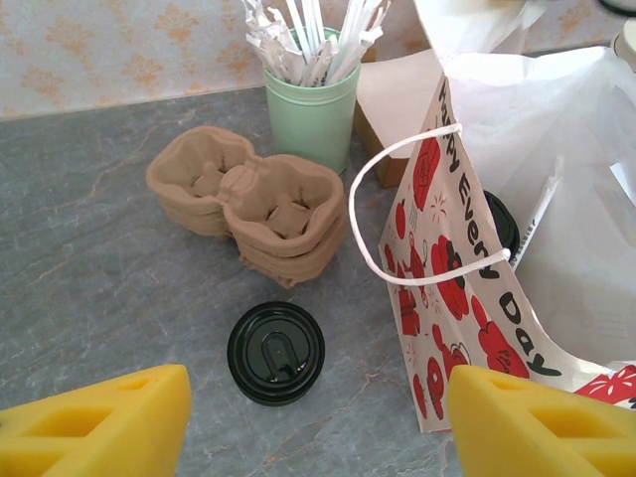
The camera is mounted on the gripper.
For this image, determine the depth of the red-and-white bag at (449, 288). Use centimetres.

25.6

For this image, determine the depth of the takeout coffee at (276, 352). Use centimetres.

37.1

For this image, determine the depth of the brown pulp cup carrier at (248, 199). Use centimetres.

39.3

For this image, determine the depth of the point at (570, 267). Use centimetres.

31.6

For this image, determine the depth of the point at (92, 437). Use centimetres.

6.0

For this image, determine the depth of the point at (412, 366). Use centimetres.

39.0

